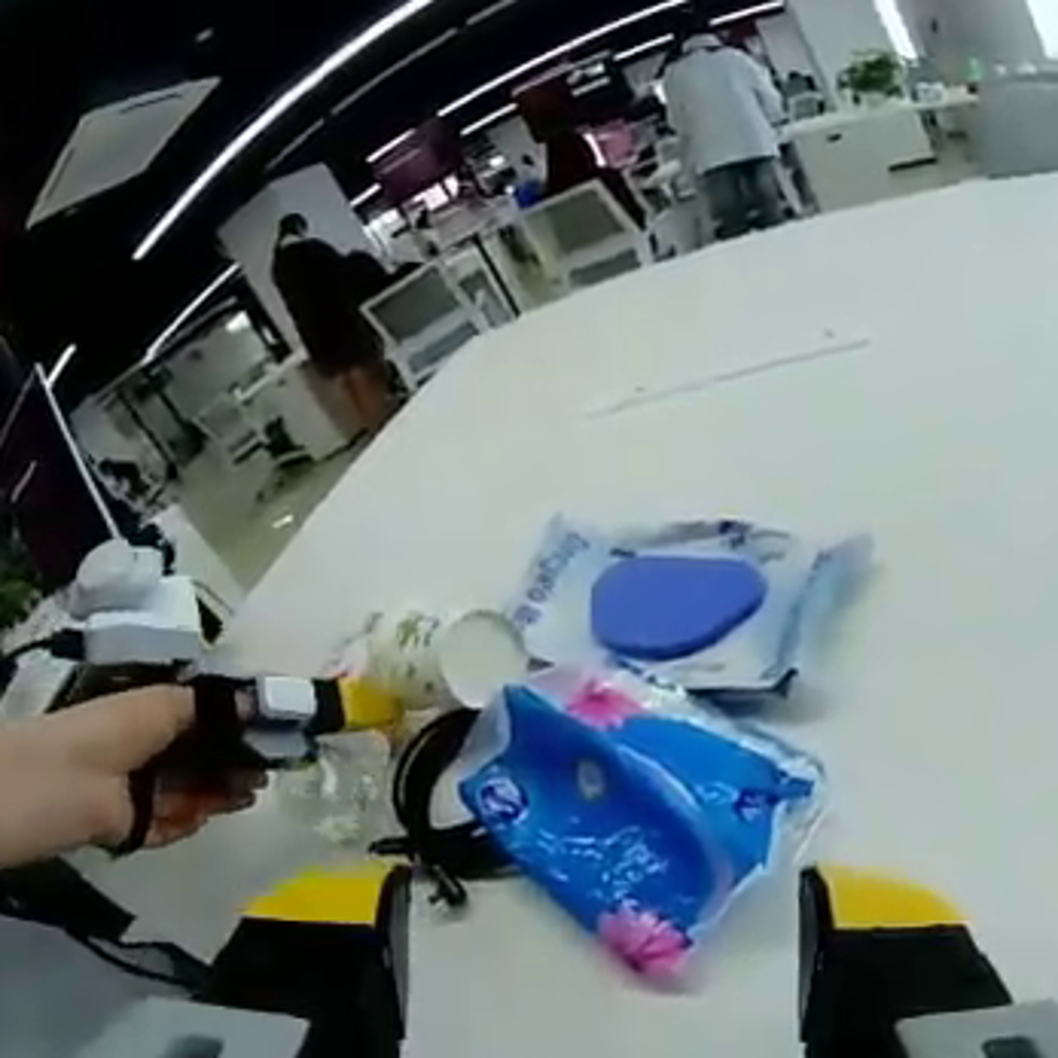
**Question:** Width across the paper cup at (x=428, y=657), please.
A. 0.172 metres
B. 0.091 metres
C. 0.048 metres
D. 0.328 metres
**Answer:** C

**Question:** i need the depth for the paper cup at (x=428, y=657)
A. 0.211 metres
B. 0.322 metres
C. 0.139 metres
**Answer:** B

